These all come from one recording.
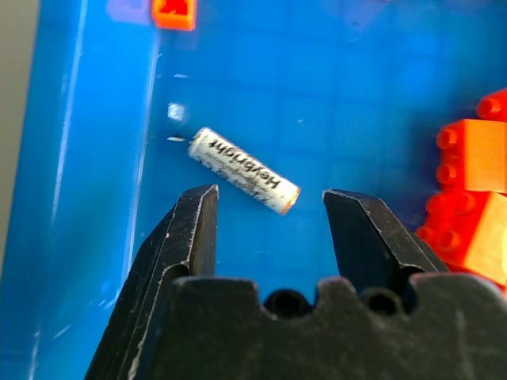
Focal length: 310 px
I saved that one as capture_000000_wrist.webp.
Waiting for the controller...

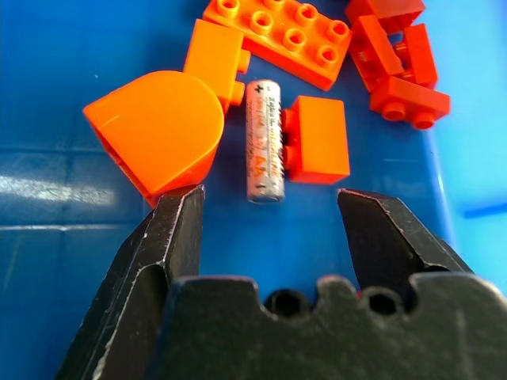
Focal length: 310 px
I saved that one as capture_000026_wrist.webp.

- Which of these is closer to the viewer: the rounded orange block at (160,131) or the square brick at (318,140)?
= rounded orange block
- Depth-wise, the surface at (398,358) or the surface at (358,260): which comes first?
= surface at (398,358)
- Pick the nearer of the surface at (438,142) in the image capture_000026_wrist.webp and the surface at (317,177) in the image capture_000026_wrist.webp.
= surface at (317,177) in the image capture_000026_wrist.webp
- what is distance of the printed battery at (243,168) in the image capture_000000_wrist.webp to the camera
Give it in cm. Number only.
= 13.5
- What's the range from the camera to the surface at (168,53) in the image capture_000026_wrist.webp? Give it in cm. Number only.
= 13.6
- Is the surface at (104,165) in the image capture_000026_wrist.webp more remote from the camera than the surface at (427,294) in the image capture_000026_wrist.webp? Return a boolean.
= true
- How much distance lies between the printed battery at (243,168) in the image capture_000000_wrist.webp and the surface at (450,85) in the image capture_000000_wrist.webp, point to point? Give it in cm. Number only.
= 11.9
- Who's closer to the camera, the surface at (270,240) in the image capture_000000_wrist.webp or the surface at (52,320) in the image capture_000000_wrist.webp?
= surface at (52,320) in the image capture_000000_wrist.webp
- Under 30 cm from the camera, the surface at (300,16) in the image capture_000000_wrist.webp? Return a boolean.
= true
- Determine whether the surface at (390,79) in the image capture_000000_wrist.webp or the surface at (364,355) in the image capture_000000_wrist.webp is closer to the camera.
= surface at (364,355) in the image capture_000000_wrist.webp
